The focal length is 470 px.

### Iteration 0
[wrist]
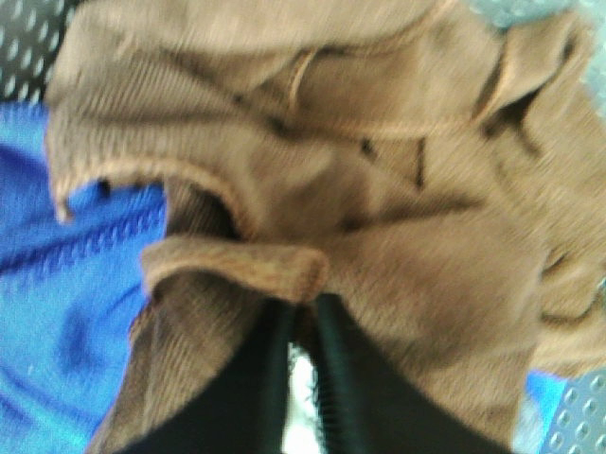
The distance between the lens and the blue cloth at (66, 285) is 12.9 centimetres.
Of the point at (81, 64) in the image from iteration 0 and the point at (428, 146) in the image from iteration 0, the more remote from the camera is the point at (428, 146) in the image from iteration 0.
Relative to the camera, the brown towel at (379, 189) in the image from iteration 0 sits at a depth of 15.7 centimetres.

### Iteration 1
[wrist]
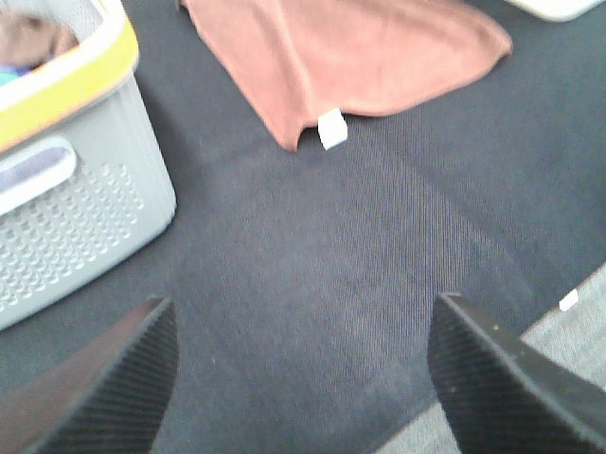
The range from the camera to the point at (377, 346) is 35.5 centimetres.
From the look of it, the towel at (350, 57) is 56.3 centimetres from the camera.
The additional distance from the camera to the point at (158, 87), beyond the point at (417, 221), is 12.0 centimetres.
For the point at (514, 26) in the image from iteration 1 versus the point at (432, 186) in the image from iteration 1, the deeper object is the point at (514, 26) in the image from iteration 1.
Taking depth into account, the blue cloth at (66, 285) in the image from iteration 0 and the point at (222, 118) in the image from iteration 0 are 6.2 centimetres apart.
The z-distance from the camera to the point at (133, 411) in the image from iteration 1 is 9.3 centimetres.
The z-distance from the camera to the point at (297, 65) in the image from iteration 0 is 15.9 centimetres.
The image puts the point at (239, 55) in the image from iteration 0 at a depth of 15.0 centimetres.
